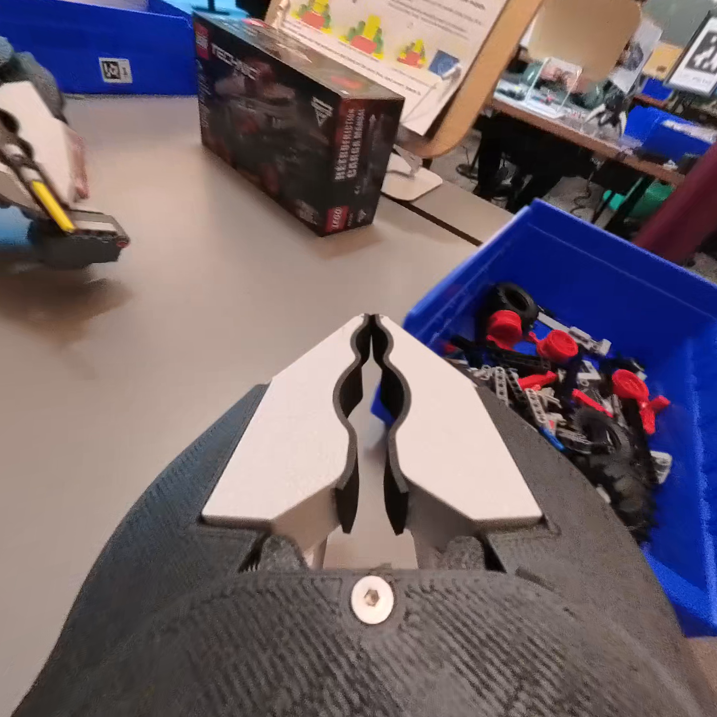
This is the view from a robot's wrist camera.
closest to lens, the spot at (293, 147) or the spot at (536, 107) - The spot at (293, 147).
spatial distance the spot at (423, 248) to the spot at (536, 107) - 147.7 centimeters.
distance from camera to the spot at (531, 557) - 5.8 centimeters.
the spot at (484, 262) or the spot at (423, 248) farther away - The spot at (423, 248).
